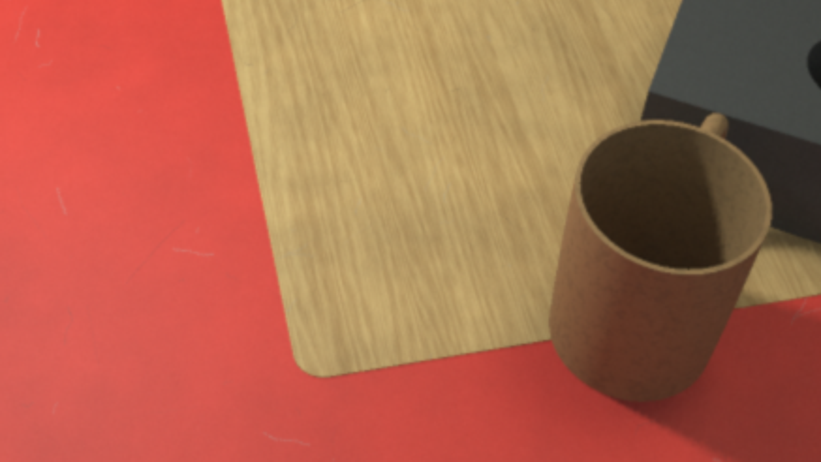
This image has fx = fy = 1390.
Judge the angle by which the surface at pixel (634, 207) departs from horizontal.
89°

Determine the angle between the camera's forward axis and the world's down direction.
37°

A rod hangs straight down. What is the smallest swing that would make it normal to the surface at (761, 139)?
90°

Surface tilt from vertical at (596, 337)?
2°

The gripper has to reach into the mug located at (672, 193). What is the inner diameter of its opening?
0.08 metres

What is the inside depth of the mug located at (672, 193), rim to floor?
0.10 metres

